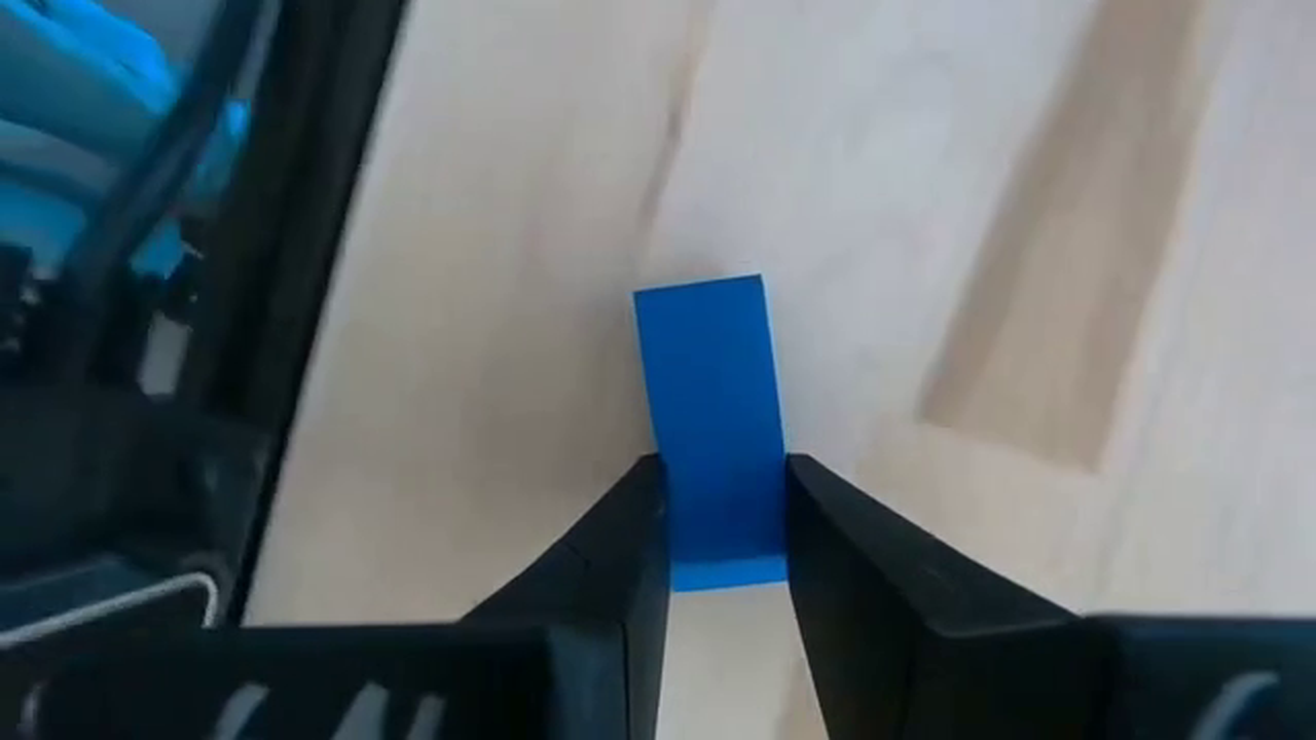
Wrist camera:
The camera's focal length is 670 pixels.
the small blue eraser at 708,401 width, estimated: 0.019 metres.
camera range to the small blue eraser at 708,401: 0.095 metres.
